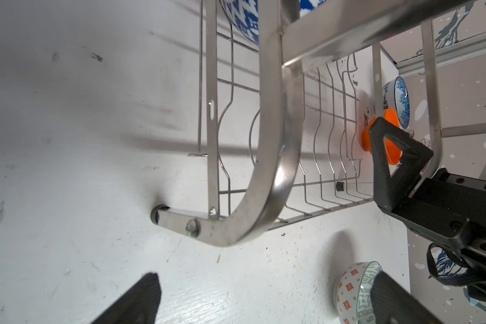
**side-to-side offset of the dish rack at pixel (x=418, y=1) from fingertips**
3.9 cm right.

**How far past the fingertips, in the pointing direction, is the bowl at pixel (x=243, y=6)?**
~12.3 cm.

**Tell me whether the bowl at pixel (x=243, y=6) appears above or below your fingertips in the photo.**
Above.

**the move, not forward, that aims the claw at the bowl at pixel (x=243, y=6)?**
1.3 cm left and 10.7 cm up.

